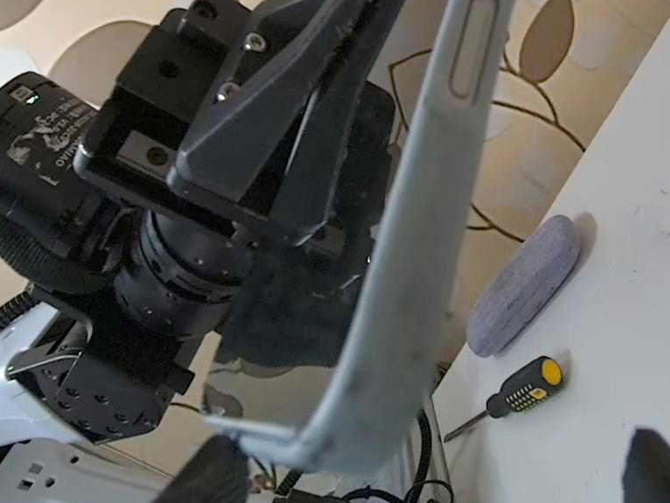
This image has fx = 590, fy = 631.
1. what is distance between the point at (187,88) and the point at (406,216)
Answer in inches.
around 6 in
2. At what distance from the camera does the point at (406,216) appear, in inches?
around 3 in
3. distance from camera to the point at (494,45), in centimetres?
around 8 cm
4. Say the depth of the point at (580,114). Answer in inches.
around 26 in
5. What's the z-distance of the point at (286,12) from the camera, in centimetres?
around 19 cm
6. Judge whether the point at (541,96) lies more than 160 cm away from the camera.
no
